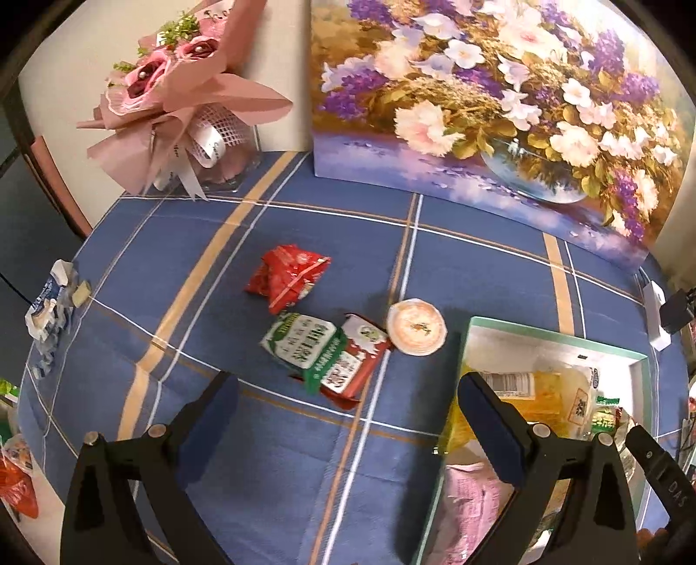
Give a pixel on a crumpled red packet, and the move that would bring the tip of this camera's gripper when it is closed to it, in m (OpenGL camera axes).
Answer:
(287,278), offset (-0.050, 0.051, -0.094)

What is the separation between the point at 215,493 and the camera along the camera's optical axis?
16.4 cm

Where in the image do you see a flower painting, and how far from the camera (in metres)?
(500, 109), 0.216 metres

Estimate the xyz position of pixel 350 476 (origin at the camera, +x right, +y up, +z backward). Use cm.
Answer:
(0.3, -14.0, -17.6)

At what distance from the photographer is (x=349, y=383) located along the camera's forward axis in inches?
7.65

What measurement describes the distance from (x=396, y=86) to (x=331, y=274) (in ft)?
0.79

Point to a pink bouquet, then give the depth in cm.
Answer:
(174,100), 17.5 cm

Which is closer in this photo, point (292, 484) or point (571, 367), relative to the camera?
point (292, 484)

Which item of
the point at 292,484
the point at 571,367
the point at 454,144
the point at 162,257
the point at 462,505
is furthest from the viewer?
the point at 162,257

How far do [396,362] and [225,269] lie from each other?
212mm

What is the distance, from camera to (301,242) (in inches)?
11.83

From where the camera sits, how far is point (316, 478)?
176 mm

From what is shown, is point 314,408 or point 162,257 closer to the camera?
point 314,408

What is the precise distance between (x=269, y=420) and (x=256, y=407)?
1.7 centimetres

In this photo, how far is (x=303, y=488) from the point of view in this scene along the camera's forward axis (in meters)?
0.17

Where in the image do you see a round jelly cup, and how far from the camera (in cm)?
(416,327), 20.3 cm

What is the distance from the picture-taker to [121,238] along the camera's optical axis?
1.119 feet

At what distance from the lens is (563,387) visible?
0.15m

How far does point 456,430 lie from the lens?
0.528ft

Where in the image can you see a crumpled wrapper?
(47, 304)

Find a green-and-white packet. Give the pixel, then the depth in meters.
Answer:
[302,345], 0.190 meters

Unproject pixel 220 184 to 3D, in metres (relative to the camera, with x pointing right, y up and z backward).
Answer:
(-0.199, 0.181, -0.362)

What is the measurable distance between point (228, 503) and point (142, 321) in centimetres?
22.7
